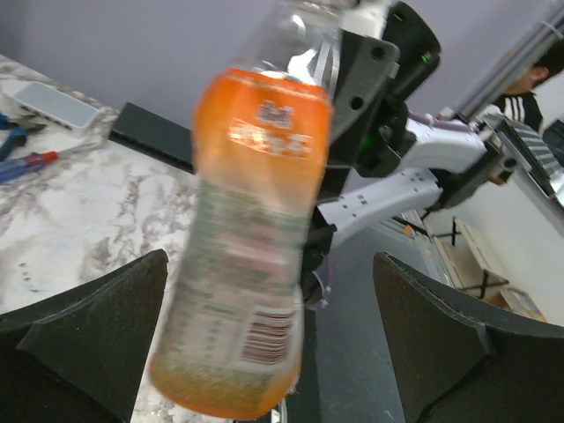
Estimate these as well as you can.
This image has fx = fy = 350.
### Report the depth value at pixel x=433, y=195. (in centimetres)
51.5

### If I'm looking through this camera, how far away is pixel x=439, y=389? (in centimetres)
8.6

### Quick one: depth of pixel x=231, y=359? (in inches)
4.6

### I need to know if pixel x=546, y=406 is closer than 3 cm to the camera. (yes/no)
No.

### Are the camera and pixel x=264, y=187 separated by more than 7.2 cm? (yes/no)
Yes.

